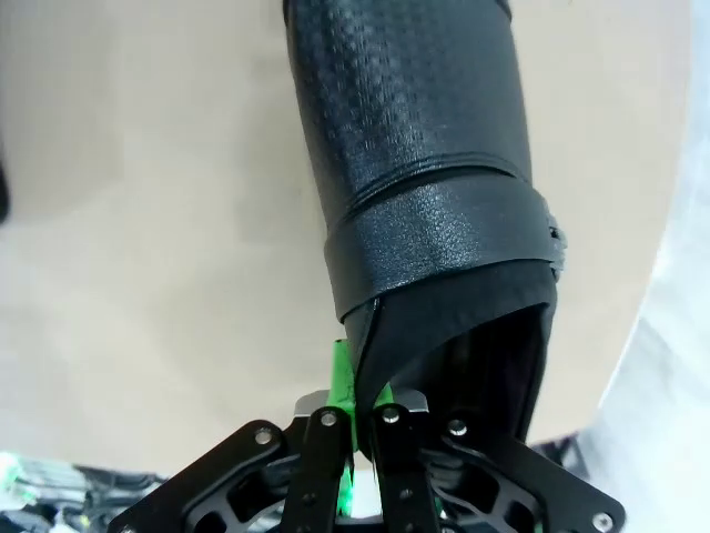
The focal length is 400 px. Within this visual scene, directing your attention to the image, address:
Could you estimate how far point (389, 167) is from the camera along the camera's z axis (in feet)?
0.318

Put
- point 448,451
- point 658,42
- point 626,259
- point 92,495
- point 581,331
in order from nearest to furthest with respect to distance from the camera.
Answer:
point 448,451, point 658,42, point 626,259, point 581,331, point 92,495

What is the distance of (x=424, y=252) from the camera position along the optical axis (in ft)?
0.301

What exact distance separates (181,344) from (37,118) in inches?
7.68

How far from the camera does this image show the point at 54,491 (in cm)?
61.0

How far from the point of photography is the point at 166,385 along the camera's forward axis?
299mm

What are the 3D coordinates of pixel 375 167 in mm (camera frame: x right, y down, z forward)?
(5, -28, 98)

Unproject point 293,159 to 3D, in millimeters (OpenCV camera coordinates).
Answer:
(-36, -69, 224)

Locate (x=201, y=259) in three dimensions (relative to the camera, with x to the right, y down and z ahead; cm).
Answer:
(-10.1, -1.3, 24.8)

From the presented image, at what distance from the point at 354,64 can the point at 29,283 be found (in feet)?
0.979

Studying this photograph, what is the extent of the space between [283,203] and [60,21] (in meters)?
0.193

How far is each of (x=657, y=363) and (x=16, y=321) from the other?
5.550ft

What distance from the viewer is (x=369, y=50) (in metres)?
0.096

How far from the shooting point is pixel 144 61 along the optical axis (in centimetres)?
18.4

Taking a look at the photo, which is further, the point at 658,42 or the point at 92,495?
the point at 92,495

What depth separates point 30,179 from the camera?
20.3cm

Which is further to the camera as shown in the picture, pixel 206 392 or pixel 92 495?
pixel 92 495

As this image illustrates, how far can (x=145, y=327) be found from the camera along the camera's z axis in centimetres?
26.9

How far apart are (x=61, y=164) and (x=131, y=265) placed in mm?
86

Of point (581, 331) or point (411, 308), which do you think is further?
point (581, 331)

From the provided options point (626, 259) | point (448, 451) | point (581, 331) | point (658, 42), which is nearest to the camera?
point (448, 451)

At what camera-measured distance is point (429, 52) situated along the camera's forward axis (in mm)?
96

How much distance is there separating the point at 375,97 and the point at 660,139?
271mm
